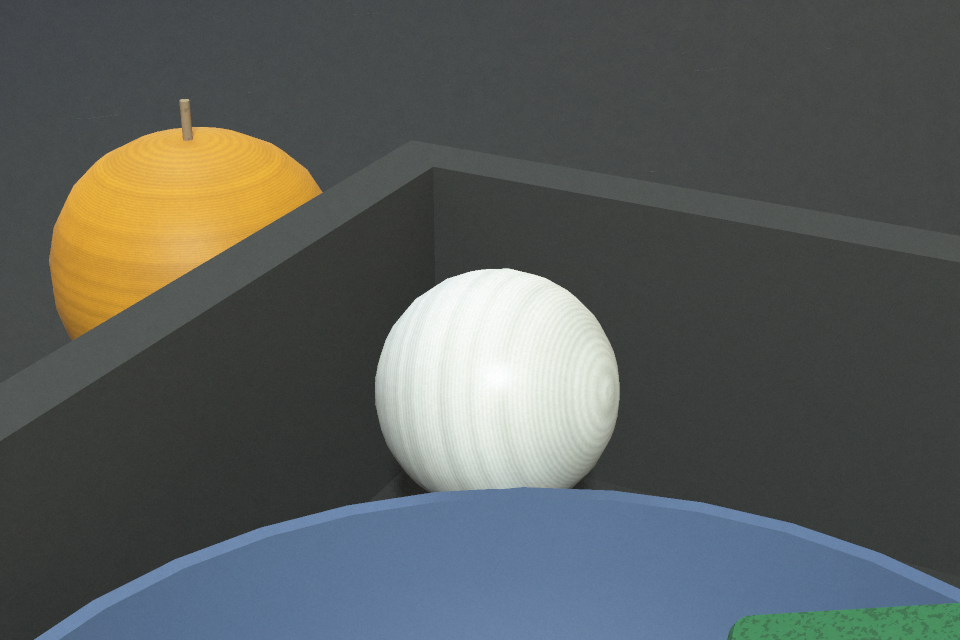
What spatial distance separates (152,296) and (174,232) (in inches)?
3.04

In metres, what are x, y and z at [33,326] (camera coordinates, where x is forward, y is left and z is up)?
(0.445, 0.131, -0.002)

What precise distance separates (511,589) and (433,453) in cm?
2.6

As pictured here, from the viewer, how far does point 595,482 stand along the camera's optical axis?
36.1 cm

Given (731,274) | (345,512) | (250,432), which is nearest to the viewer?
(345,512)

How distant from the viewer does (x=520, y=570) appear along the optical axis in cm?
25.2

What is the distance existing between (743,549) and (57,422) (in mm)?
114

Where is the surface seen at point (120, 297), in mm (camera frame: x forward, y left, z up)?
(363, 86, 5)

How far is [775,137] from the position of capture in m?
0.592

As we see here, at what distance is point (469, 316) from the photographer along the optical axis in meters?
0.250

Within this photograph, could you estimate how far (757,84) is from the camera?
0.655m

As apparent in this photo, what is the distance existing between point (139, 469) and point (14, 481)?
3.2 cm

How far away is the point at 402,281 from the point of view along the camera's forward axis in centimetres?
34.7

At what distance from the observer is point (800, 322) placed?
321 mm

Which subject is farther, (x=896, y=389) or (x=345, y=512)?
(x=896, y=389)

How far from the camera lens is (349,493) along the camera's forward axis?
1.131ft

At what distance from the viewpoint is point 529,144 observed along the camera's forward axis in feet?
1.923

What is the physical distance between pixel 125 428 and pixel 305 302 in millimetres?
57

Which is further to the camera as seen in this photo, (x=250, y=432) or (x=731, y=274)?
(x=731, y=274)

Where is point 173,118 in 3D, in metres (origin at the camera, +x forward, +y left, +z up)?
(0.616, 0.124, 0.082)

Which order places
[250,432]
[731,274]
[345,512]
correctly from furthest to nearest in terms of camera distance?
[731,274]
[250,432]
[345,512]

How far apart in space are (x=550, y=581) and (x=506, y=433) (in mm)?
27
